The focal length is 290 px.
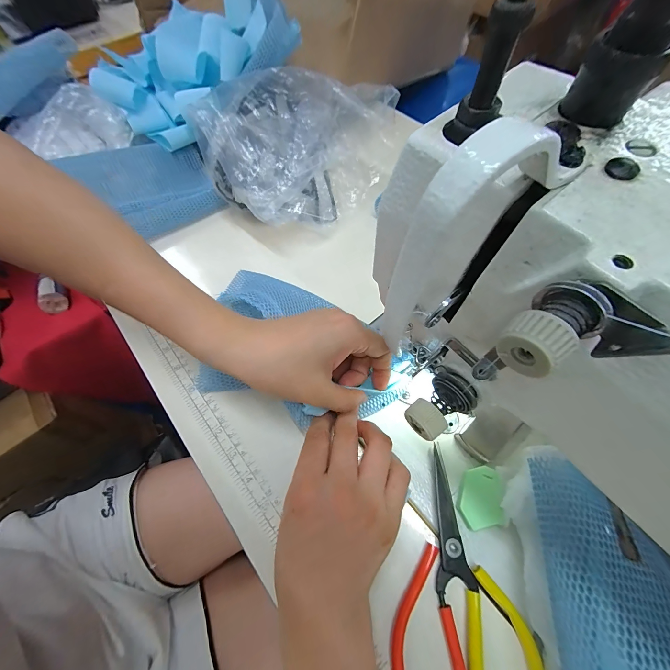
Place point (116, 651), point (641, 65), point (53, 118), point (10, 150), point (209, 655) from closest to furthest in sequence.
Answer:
point (641, 65) < point (10, 150) < point (116, 651) < point (209, 655) < point (53, 118)

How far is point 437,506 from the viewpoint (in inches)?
8.97

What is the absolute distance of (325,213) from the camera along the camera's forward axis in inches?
14.41

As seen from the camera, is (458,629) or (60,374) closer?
(458,629)

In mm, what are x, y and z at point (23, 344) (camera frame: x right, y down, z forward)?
(-534, 17, 493)

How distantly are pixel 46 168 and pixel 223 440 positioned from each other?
23.1 cm

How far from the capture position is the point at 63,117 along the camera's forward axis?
37.9cm

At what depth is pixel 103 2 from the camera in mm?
775

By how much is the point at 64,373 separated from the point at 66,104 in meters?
0.436

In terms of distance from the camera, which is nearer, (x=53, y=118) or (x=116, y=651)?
(x=116, y=651)

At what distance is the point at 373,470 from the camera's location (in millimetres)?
197

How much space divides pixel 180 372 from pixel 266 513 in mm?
159

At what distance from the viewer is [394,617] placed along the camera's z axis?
20.0 centimetres

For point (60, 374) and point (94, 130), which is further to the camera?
point (60, 374)

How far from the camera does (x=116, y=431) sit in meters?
0.631

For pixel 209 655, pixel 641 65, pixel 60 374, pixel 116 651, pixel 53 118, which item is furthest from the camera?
pixel 60 374

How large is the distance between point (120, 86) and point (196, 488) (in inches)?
21.10

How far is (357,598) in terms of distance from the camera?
0.597ft

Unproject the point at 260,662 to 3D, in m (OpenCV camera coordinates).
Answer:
(-0.081, 0.357, 0.313)

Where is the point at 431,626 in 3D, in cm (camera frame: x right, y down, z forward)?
(6.6, 20.1, 19.8)

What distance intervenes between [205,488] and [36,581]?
0.550 ft

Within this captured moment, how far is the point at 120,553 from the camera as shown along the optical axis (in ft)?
1.137

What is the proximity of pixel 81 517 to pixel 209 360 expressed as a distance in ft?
1.193
